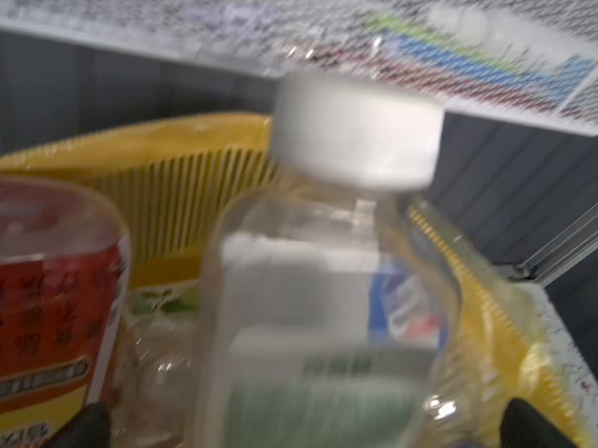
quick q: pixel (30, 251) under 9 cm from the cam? no
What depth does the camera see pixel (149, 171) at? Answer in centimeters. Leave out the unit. 21.1
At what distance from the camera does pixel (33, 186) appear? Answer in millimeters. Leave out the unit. 153
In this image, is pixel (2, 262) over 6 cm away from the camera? yes
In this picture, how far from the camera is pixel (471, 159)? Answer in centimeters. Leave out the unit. 47.4
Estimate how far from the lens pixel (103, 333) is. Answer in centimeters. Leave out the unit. 14.3
